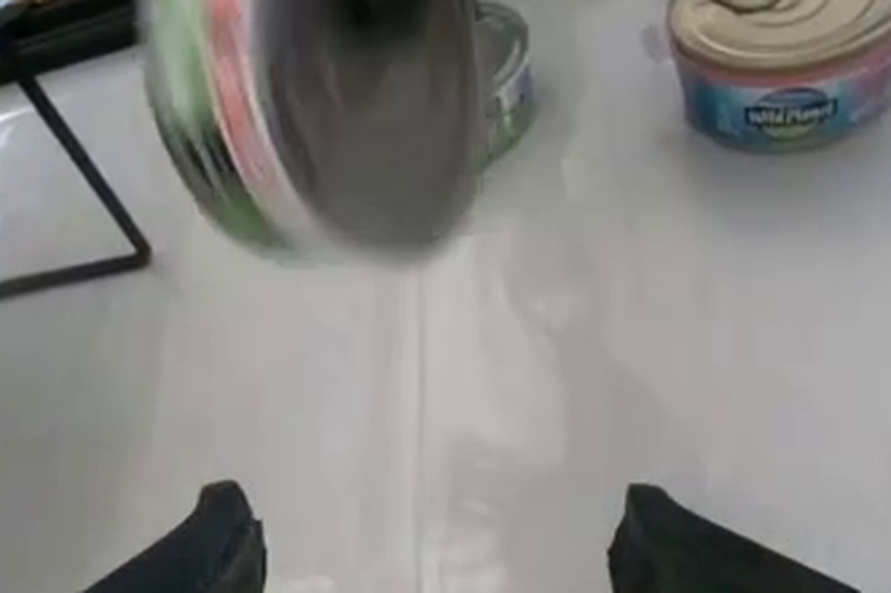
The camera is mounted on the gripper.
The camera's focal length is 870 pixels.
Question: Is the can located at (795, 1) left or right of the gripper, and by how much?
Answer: Around 15.1 centimeters right.

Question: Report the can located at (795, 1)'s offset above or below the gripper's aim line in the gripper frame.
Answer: Move the gripper 8.0 centimeters up.

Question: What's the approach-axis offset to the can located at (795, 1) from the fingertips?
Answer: Around 25.0 centimeters forward.

